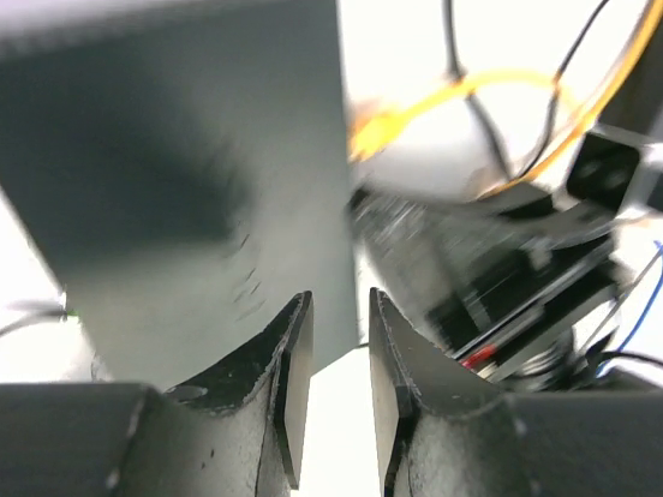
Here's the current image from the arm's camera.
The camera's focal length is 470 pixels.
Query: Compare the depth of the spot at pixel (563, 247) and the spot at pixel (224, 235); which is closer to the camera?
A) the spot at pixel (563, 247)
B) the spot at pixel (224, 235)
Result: B
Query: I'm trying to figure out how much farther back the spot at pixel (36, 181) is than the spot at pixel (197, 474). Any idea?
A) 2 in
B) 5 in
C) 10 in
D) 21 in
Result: A
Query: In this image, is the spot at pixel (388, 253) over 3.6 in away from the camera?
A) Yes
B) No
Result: A
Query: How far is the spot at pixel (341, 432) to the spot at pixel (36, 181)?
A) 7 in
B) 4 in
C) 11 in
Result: C
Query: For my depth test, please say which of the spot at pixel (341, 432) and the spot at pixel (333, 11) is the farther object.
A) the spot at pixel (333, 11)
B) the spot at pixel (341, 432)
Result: B
